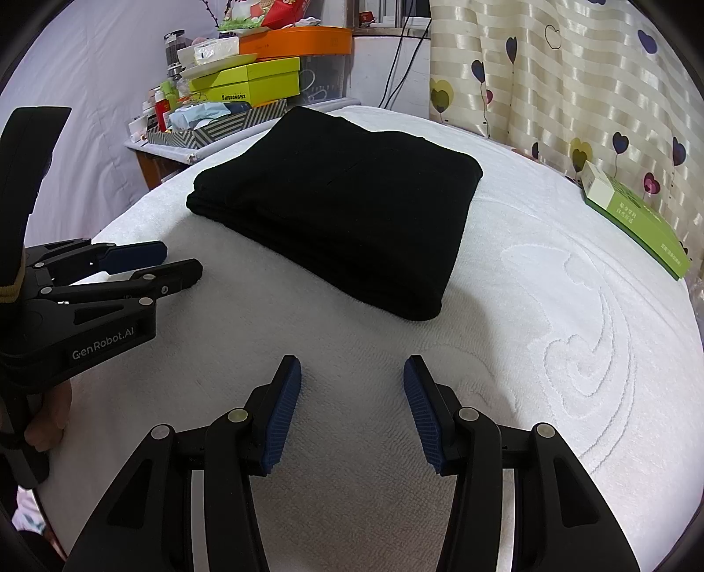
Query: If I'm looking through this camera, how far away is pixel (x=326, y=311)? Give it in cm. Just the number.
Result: 15
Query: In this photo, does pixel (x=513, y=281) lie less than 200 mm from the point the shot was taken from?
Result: yes
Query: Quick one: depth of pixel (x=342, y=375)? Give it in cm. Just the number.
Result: 12
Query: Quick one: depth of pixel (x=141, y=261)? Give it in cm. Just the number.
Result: 15
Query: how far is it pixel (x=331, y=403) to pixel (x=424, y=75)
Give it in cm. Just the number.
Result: 69
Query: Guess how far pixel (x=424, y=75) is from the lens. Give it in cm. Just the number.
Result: 46
